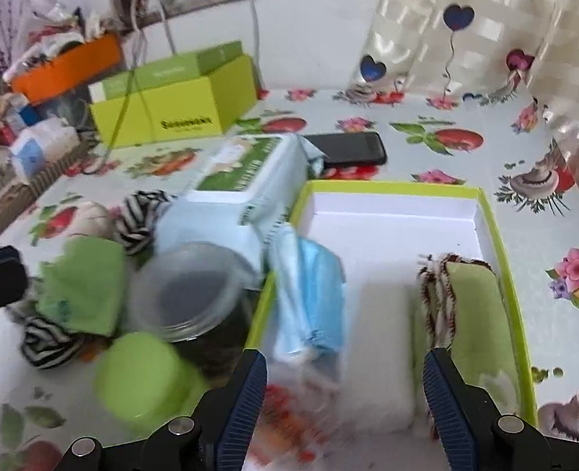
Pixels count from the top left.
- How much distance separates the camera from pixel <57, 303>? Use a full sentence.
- Relative to the camera, pixel <57, 303> sits at a depth of 24.8cm.
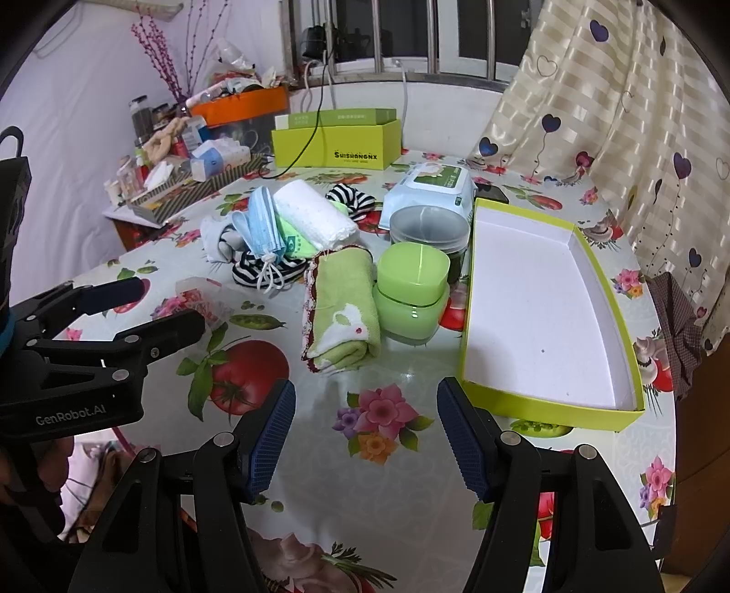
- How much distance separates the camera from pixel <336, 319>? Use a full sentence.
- Relative to the camera, pixel <336, 319> sits at a depth of 18.0cm.
